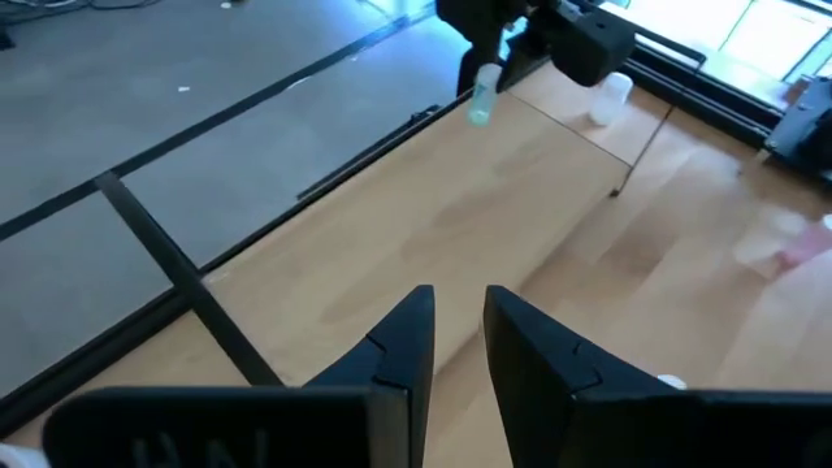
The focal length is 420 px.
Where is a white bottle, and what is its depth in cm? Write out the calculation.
Pixel: (614, 90)
Opposite edges: (595, 91), (623, 105)
Apparent size = √((623 - 595)² + (105 - 91)²) = 31 px
True size ≈ 3.9 cm
Depth = focal length × true size / apparent size = 420 × 3.9 / 31 = 52.8 cm
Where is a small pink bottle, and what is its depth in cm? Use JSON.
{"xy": [810, 245], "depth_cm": 46.0}
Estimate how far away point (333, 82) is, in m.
2.00
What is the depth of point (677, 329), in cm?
40.4
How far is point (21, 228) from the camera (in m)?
1.47
